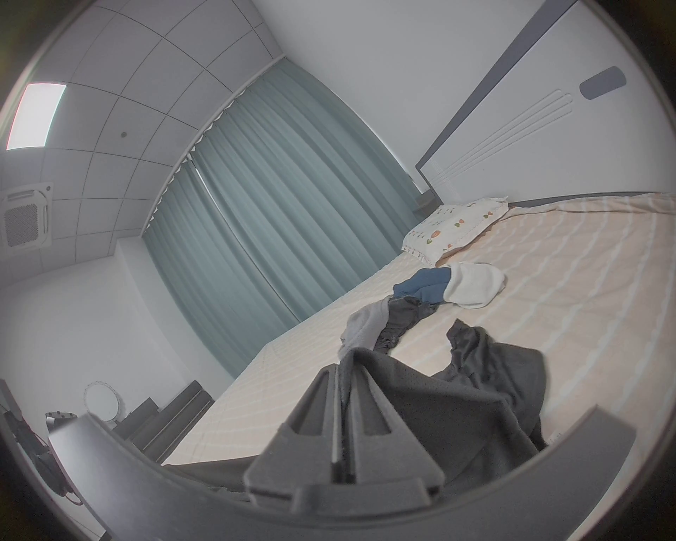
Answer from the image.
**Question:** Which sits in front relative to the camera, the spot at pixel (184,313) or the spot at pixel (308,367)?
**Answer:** spot at pixel (308,367)

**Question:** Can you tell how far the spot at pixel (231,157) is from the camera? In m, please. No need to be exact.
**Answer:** 1.6

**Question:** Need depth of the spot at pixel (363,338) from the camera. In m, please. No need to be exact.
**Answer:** 0.4

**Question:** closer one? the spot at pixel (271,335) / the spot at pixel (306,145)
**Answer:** spot at pixel (306,145)

